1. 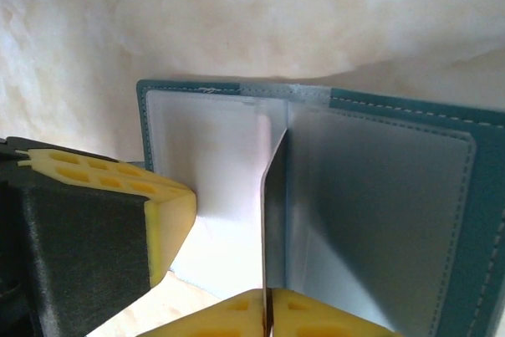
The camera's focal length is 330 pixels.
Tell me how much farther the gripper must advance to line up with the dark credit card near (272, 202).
Approximately 0.023 meters
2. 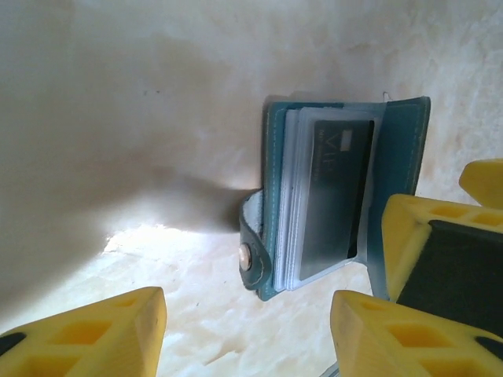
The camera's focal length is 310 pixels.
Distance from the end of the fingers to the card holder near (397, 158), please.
Approximately 0.114 meters
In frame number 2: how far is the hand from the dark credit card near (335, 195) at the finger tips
Approximately 0.091 meters
